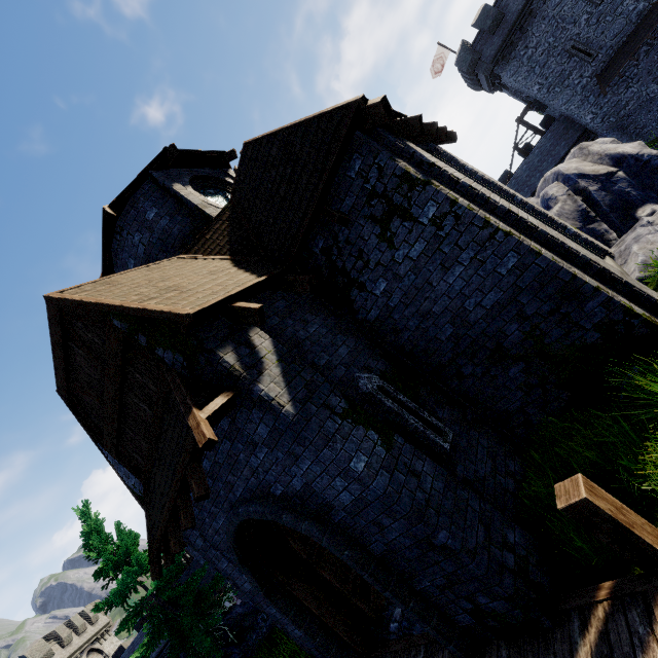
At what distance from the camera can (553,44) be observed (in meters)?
26.2

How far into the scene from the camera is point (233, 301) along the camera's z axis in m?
5.10

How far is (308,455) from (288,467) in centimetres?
63

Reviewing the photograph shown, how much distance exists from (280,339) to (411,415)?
8.44ft

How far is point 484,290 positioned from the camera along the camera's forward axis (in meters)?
5.54

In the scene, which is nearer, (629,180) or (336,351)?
(336,351)

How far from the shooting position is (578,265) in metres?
5.30

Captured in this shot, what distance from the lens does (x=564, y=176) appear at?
11.0m

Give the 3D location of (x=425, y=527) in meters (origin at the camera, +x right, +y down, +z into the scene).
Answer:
(1.20, 2.48, 4.11)

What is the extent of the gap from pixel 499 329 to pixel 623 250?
490 centimetres

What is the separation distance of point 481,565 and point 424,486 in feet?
3.41

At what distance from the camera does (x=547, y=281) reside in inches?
200

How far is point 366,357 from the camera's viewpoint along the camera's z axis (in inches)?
249

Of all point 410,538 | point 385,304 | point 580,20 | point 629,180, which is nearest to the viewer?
point 410,538

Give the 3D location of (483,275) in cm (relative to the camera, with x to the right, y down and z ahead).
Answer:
(256, -89, 544)

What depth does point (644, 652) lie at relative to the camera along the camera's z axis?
9.92 feet

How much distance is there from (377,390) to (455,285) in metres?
2.27

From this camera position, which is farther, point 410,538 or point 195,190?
point 195,190

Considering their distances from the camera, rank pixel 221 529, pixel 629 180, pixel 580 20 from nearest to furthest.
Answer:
pixel 221 529 → pixel 629 180 → pixel 580 20

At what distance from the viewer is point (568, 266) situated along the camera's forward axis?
4992 mm

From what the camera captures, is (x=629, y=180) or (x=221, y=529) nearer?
(x=221, y=529)

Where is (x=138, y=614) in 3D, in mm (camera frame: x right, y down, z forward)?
(-7717, 11544, 13312)

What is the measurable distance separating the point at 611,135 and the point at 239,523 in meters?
37.5
